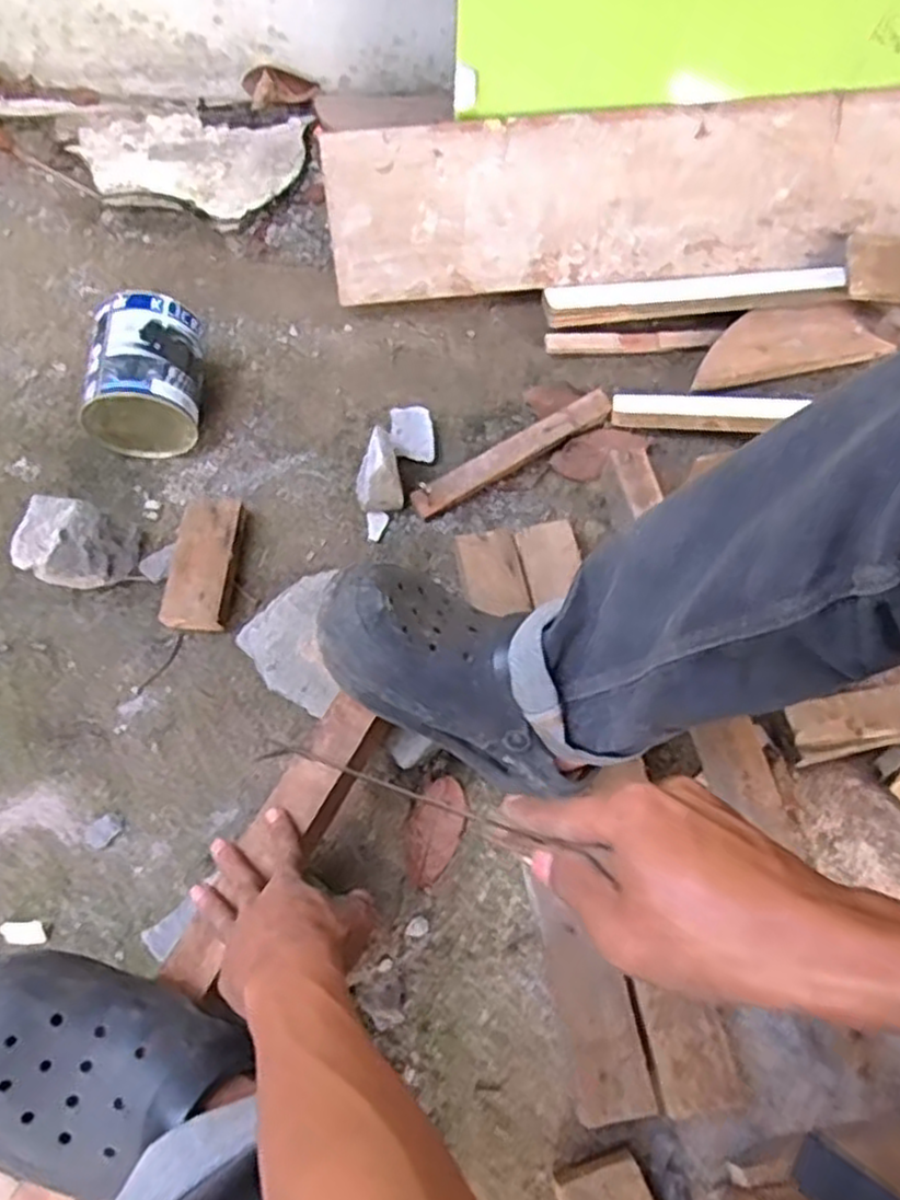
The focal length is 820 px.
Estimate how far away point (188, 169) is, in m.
1.016
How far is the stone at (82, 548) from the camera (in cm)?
77.4
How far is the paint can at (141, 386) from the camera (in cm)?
84.8
